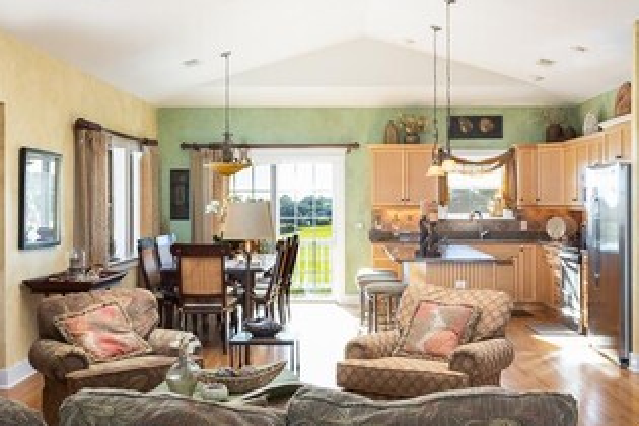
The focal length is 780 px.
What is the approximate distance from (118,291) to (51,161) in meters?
2.10

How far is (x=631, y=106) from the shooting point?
7.12 metres

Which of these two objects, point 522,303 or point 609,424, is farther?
point 522,303

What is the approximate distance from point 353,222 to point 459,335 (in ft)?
19.9

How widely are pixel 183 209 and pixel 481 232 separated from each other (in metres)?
4.12

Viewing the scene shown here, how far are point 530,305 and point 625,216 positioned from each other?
359 cm

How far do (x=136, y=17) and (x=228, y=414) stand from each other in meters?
5.07

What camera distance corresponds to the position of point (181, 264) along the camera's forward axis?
7.38 m

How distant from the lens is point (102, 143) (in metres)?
8.15

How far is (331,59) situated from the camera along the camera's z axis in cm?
991

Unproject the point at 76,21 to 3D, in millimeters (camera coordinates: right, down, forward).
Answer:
(-1954, -1543, 6328)

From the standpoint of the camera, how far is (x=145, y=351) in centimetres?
508

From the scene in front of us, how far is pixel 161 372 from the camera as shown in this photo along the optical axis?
4.77m

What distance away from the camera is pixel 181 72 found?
9.30 m

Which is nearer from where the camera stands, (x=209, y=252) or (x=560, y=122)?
(x=209, y=252)

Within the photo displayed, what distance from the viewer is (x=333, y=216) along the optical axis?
432 inches

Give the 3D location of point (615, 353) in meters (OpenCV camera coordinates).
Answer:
(2.68, 1.28, 7.04)

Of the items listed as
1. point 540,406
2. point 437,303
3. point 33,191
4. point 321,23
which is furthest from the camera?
point 321,23

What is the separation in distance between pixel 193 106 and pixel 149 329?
19.8ft

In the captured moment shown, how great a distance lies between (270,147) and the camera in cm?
1088

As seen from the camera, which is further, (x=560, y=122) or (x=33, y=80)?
(x=560, y=122)

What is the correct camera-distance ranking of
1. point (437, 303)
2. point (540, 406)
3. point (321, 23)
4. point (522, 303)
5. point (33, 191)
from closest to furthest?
point (540, 406) → point (437, 303) → point (33, 191) → point (321, 23) → point (522, 303)

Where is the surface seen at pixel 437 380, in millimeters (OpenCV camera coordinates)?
(672, 952, 4457)
